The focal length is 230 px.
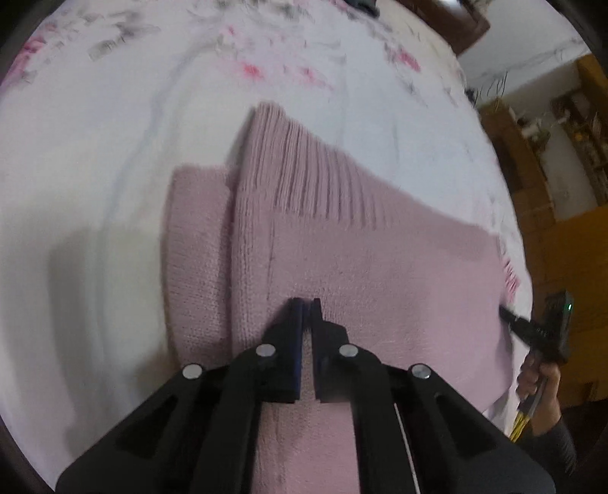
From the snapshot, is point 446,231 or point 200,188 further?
point 446,231

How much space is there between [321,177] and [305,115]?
0.216ft

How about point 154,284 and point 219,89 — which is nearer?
point 154,284

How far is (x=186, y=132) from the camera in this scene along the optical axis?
0.367ft

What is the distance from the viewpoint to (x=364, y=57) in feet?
0.928

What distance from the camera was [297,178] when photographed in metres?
0.143

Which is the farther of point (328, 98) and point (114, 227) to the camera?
point (328, 98)

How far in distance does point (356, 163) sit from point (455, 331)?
19.8 centimetres

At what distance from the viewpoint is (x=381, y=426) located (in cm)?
4.6

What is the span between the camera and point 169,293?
0.093 metres

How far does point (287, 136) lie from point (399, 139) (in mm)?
174

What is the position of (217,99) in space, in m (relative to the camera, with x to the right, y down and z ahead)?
(-0.061, -0.104, 0.129)

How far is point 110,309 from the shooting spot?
0.071 metres

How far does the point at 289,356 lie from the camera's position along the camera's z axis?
0.079m

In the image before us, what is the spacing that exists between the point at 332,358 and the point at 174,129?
14.3 centimetres

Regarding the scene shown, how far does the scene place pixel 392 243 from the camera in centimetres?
17.6

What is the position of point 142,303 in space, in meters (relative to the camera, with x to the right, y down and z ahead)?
(-0.071, 0.023, 0.081)
